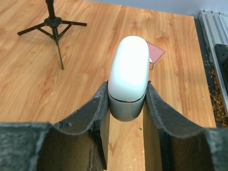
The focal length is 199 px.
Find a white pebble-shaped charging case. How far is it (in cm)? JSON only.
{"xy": [128, 66], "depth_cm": 11.2}
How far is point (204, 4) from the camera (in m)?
0.736
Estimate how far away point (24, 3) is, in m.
0.655
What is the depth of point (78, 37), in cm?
56.0
